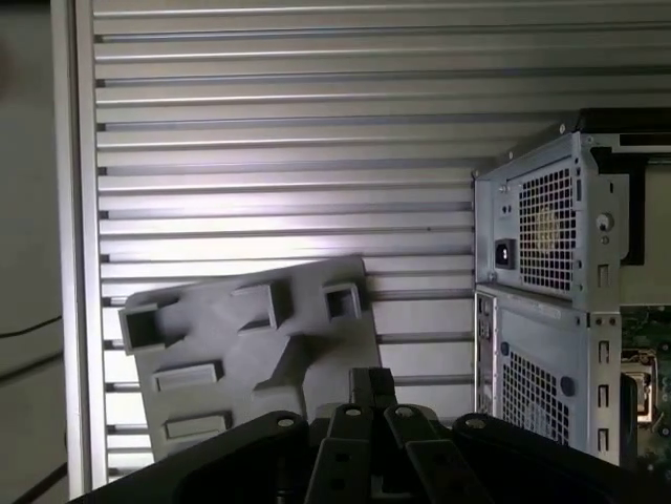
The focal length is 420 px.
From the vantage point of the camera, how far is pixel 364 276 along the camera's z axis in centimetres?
37.2

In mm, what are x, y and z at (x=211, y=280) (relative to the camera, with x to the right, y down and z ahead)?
(-112, 22, 370)

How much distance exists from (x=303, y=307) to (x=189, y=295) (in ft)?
0.337

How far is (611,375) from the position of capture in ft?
0.671

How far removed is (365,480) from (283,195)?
0.314 m

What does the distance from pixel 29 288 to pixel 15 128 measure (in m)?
0.463

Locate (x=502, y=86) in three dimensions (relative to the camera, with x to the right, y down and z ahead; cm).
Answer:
(14.9, -15.1, 36.7)

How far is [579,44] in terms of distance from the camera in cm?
36.4

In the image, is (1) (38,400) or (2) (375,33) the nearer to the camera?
(2) (375,33)

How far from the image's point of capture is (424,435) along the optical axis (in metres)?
0.099

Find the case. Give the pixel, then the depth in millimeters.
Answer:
(545,264), 273 millimeters

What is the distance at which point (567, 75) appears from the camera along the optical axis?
1.199 ft

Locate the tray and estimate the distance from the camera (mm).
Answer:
(211, 316), 369 mm

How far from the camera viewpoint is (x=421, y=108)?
0.369m

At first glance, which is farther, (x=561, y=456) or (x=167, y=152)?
(x=167, y=152)

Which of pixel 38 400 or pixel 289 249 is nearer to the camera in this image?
pixel 289 249

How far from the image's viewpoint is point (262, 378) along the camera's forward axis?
0.370 metres

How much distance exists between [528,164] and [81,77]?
0.387 metres

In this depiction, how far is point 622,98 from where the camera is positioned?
36.6cm
